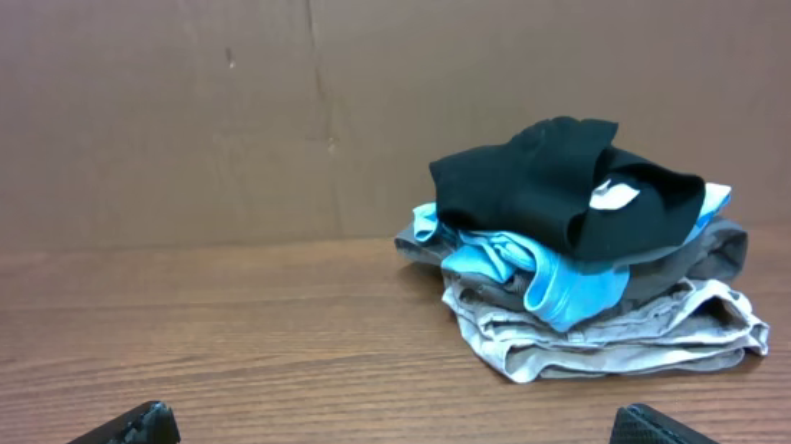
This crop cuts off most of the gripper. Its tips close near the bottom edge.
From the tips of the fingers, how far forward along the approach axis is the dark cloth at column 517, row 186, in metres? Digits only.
0.30

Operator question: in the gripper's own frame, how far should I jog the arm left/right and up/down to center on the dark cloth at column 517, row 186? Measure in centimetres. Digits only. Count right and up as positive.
+10, -3

